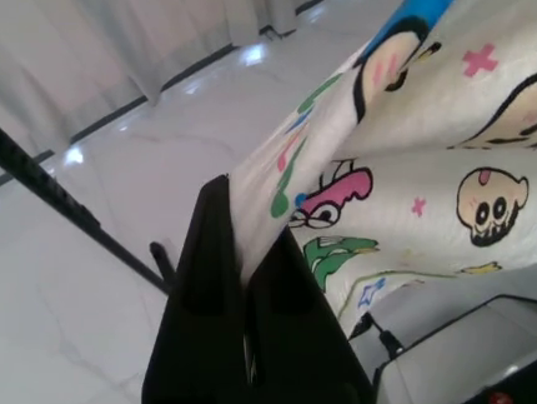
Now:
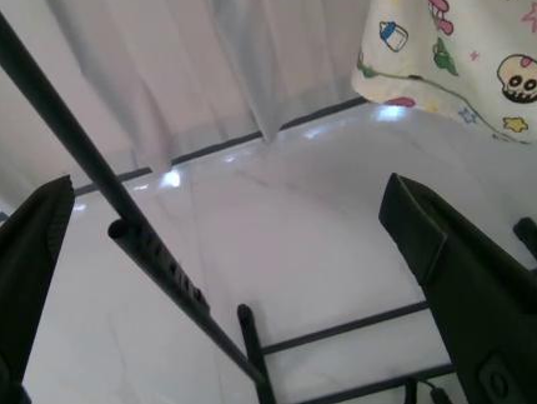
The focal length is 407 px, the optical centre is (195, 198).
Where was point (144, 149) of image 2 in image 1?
[41, 133]
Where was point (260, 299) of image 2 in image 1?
[169, 237]
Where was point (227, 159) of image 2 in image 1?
[122, 127]
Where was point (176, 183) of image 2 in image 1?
[80, 159]
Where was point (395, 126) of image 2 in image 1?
[257, 67]
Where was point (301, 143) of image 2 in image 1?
[183, 98]
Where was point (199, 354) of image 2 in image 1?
[126, 296]
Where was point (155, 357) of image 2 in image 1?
[88, 310]
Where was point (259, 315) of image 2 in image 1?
[170, 249]
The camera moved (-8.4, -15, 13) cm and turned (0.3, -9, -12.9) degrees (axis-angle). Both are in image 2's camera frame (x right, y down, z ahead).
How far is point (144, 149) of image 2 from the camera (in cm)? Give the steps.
Same point in image 1: (41, 133)
Lens distortion: small
With the camera's turn undone = (41, 133) rotated by (-0.3, 9, 12.9) degrees = (127, 113)
Disparity in y = 113 - 149 = -36 px
Pixels from centre = 113 - 198 = -85 px
Depth = (focal length · move down - pixels from centre · move ahead) / disparity = (407 · (-15) - (-85) · 13) / (-36) = (-6105 - (-1105)) / (-36) = -5000 / (-36) = 138.9 cm
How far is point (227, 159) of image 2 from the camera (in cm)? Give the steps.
Same point in image 1: (122, 127)
Lens distortion: small
With the camera's turn undone = (122, 127) rotated by (-0.3, 9, 12.9) degrees = (203, 123)
Disparity in y = 123 - 159 = -36 px
Pixels from centre = 123 - 198 = -75 px
Depth = (focal length · move down - pixels from centre · move ahead) / disparity = (407 · (-15) - (-75) · 13) / (-36) = (-6105 - (-975)) / (-36) = -5130 / (-36) = 142.5 cm
